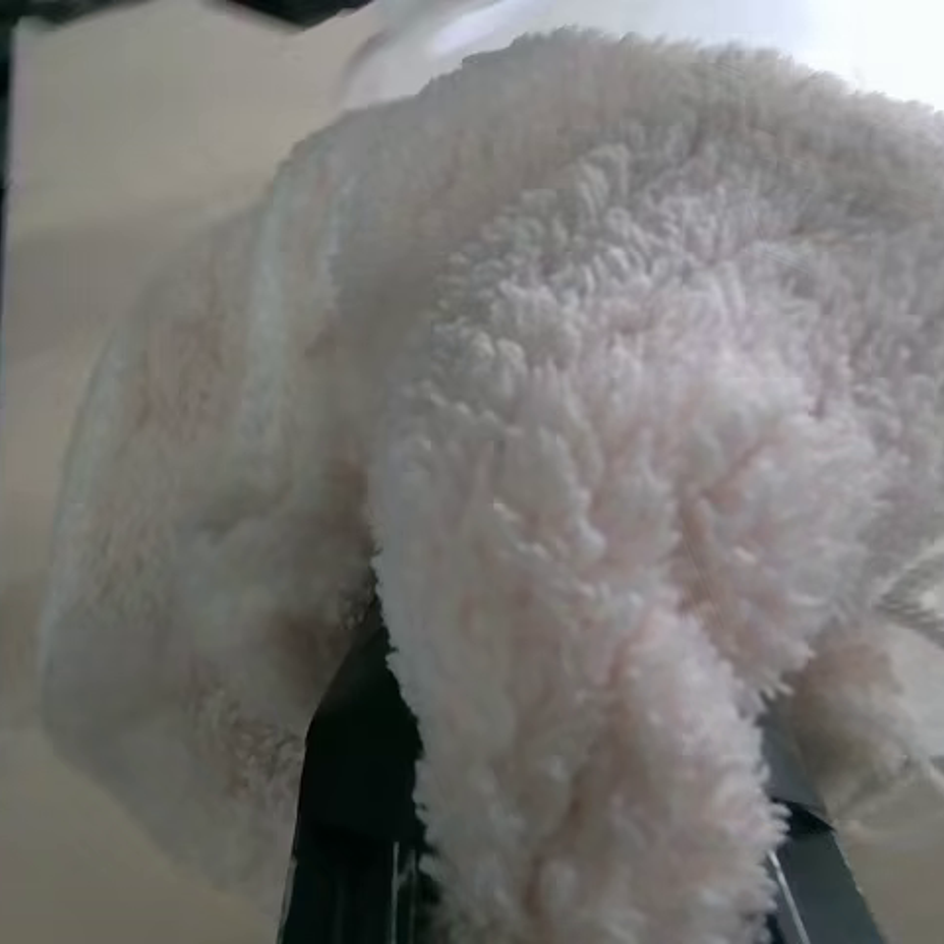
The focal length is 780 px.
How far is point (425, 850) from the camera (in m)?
0.055
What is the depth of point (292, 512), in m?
0.090
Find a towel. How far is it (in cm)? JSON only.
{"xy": [630, 345], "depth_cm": 5.6}
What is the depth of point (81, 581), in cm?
9.9
